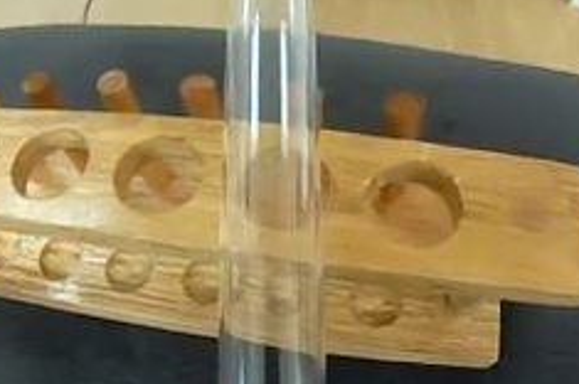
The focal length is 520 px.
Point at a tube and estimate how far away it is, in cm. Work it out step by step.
Position in the image: (274, 269)
Opposite edges: (220, 361), (323, 361)
Apparent size = 323 − 220 = 103 px
Real size ≈ 1.9 cm
Depth = focal length × real size / apparent size = 520 × 1.9 / 103 = 9.6 cm
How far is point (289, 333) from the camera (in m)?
0.095
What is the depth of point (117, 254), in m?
0.187
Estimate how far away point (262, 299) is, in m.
0.097
